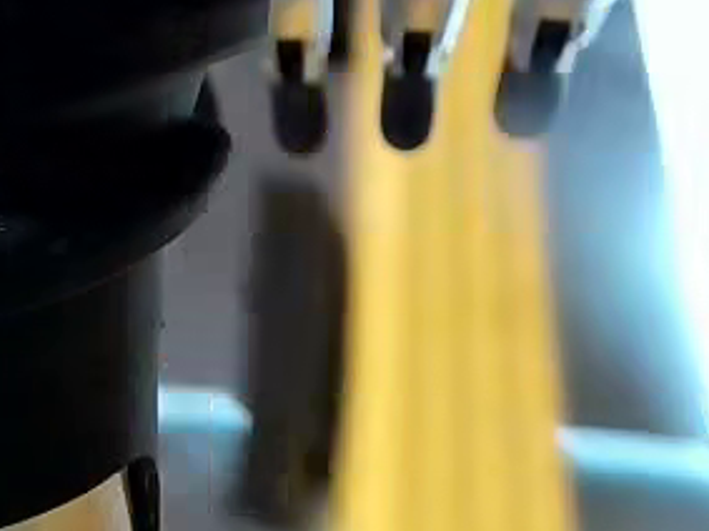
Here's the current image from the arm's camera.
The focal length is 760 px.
Query: Please estimate how far pixel (108, 296) lies from pixel (98, 121). Answer in centimetres. Number only.
Result: 1.7
Query: distance from camera to pixel (76, 507)? Answer in centimetres. Number only.
Result: 7.6
Query: Work out whether pixel (53, 249) or pixel (108, 487) is the more distant one.
Result: pixel (108, 487)
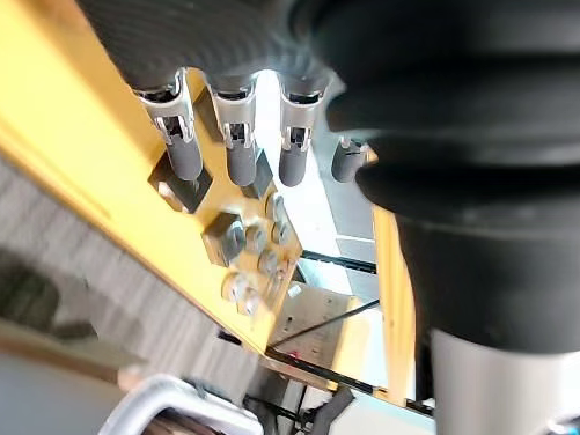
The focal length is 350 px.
Query: Please estimate how far pixel (58, 293) lies from pixel (107, 26). Answer in centimetres. Number only.
Result: 80.9
Query: distance from camera to pixel (183, 326)? Answer in centimetres. Number only.
Result: 110.0
Query: Work out whether pixel (559, 49) or pixel (65, 268) is the more distant one.
Result: pixel (65, 268)
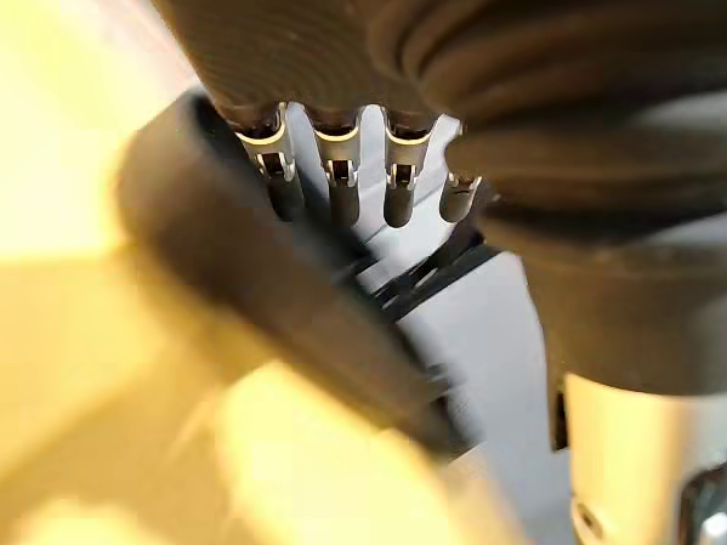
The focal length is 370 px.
Query: Please estimate how far pixel (89, 242) lies from pixel (183, 415). Answer in centimetres. Number only.
Result: 7.1
Query: distance from camera to pixel (95, 193)? Answer in centimetres. Number only.
Result: 15.0
Query: Work out whether pixel (455, 155) or pixel (183, 415) is the more distant one.
Result: pixel (183, 415)
